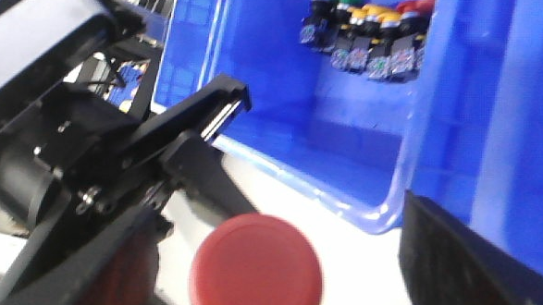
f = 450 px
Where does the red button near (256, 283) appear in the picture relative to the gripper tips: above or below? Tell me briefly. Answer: The red button near (256, 283) appears below the gripper tips in the picture.
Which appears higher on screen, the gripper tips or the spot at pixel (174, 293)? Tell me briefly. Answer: In the picture, the gripper tips appear higher than the spot at pixel (174, 293).
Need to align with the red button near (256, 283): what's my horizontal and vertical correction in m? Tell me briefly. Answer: Approximately 0.006 m left and 0.013 m down.
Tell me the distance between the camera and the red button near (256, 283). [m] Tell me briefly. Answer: Maybe 0.119 m.
